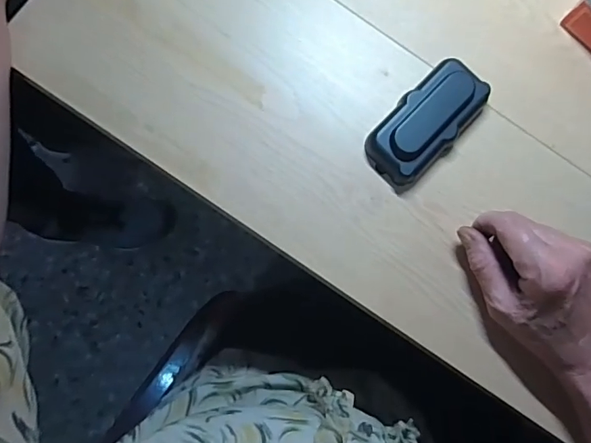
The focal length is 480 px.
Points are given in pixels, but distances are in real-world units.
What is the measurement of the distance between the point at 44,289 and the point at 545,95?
3.469 feet

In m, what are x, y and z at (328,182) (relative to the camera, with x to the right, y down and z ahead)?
(0.028, -0.032, 0.377)

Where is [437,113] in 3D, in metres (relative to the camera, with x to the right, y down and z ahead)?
(0.111, -0.084, 0.357)

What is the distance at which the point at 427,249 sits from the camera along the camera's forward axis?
370 millimetres

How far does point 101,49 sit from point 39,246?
83.0cm

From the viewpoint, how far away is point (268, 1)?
0.396 meters

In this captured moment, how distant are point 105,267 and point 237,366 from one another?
2.239 feet

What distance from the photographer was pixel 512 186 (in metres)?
0.383

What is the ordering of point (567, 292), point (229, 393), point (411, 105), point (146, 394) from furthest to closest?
1. point (146, 394)
2. point (229, 393)
3. point (411, 105)
4. point (567, 292)

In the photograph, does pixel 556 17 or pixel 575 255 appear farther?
pixel 556 17

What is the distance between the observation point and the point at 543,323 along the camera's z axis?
31.6cm

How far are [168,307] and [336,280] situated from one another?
0.809 metres

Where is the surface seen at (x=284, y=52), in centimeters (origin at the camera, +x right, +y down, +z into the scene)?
(-0.7, -13.9, 39.1)

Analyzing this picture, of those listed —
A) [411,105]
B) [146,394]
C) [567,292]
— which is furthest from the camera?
[146,394]

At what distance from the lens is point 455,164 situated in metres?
0.379

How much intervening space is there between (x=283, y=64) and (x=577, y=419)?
355 millimetres

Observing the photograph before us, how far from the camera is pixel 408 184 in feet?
1.219

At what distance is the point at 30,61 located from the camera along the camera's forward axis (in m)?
0.382

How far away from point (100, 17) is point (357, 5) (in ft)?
0.678

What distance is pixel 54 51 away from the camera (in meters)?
0.385

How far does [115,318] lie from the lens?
1.086 meters

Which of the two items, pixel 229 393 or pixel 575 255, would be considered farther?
pixel 229 393

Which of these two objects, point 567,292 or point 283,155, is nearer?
point 567,292
